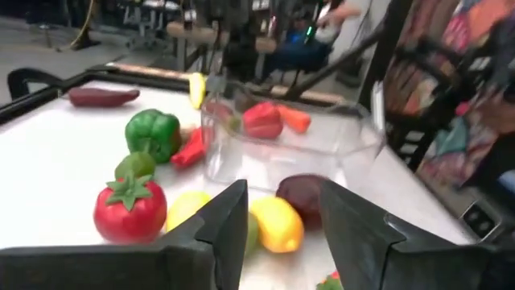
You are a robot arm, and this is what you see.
Prompt: How wide does the hand have to open to take the yellow fruit at pixel (279, 221)? Report lengths in centimeters. Just the number.
Response: 4.5

Prompt: distance camera the yellow fruit at pixel (279, 221)
Report lengths in centimeters. Just the number.
Response: 27.2

Prompt: how far is it the red tomato at pixel (125, 226) to the yellow fruit at pixel (279, 221)
Report lengths in centimeters. Just the number.
Response: 14.9

